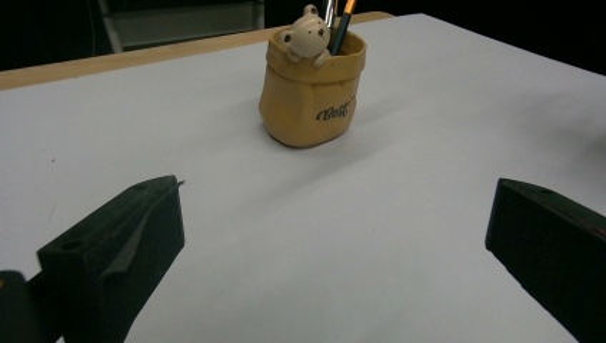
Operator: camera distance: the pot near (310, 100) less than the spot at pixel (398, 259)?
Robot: no
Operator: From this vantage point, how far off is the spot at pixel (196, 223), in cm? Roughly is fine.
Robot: 20
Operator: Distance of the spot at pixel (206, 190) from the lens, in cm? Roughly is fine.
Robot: 22
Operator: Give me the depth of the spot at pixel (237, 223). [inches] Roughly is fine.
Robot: 8
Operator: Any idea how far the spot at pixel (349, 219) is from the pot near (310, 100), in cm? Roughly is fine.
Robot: 9
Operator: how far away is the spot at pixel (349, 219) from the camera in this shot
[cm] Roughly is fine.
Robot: 21
